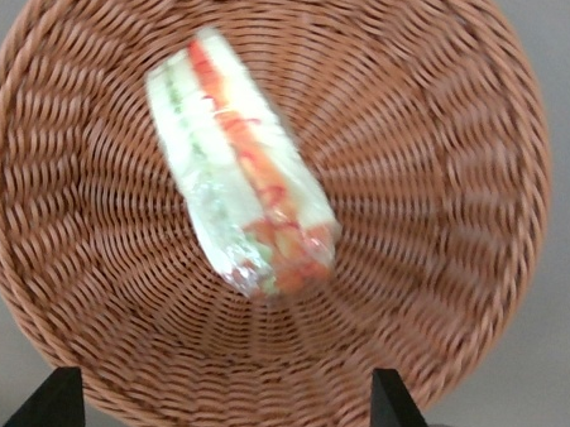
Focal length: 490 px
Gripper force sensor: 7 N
<question>Measure the sandwich at (239, 181) to the point at (518, 24), straight line. Round it.</question>
<answer>19 centimeters.</answer>
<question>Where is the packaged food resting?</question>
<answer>Inside the wicker basket</answer>
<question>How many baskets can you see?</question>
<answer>There is one basket.</answer>
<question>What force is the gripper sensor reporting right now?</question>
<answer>The gripper force sensor reads 7 N.</answer>
<question>What distance is the sandwich at (239, 181) from the camera at? Round it.</question>
<answer>22 centimeters.</answer>
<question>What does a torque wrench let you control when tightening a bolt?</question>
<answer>How much torque is applied</answer>
<question>Could you estimate how far the point at (329, 360) is from the camera? Round it.</question>
<answer>29 centimeters.</answer>
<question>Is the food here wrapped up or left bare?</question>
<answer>It is wrapped in clear plastic.</answer>
